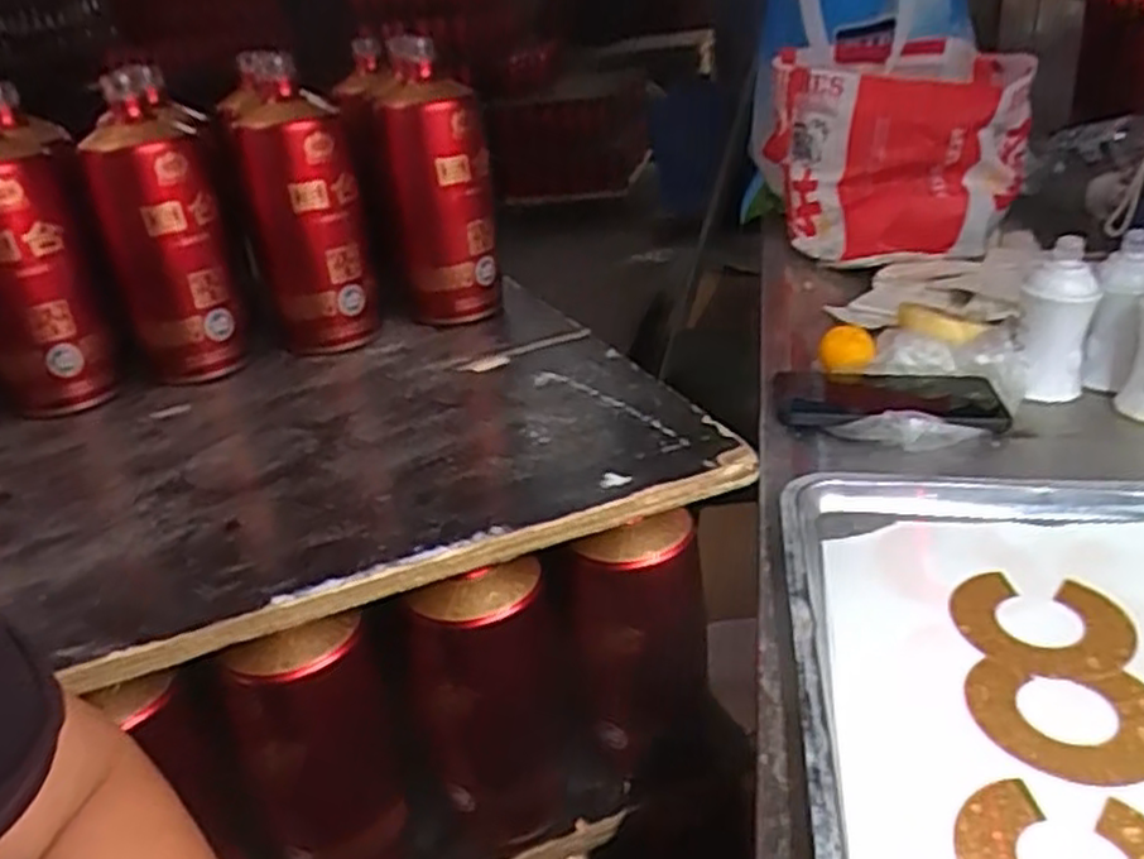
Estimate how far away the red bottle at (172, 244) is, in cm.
65.0
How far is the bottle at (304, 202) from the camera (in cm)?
68.7
